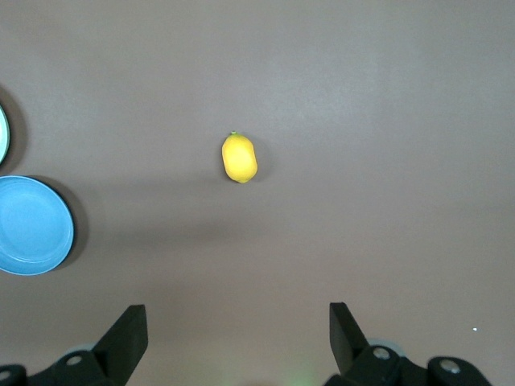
Q1. Toward which side of the image, left or right, must the blue plate @ (36, 223) move to be horizontally centred?
A1. right

Q2. Which horizontal direction in the frame leads the lemon to the blue plate @ (36, 223)?
A2. left

Q3. For the blue plate @ (36, 223) to reach the lemon, which vertical direction in the image does it need to move?
A3. up

Q4. Does the lemon exceed the width that fits between gripper fingers opened to 4 in?
A4. No

